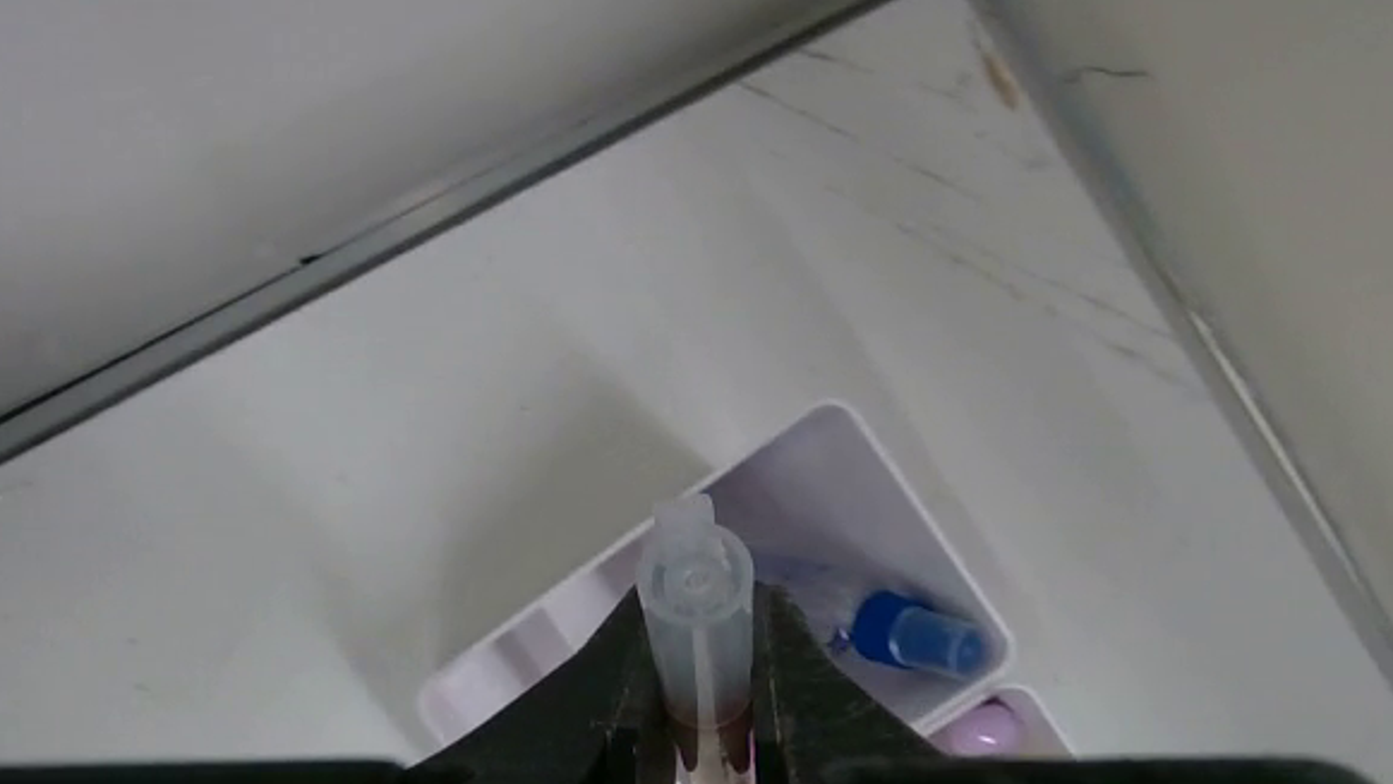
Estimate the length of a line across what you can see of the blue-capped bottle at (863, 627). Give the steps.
Actual size ≈ 2.1 cm
Endpoints: (854, 651), (879, 589)
Apparent size = √((879 − 854)² + (651 − 589)²) = 67 px
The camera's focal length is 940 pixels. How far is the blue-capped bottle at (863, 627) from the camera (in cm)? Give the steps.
Depth = focal length × actual size / apparent size = 940 × 2.1 / 67 = 29.5 cm
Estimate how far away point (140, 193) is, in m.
0.295
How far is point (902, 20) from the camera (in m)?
0.444
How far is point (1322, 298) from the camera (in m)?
0.429
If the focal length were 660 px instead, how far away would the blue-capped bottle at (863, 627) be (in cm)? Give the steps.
Depth = focal length × actual size / apparent size = 660 × 2.1 / 67 = 20.7 cm
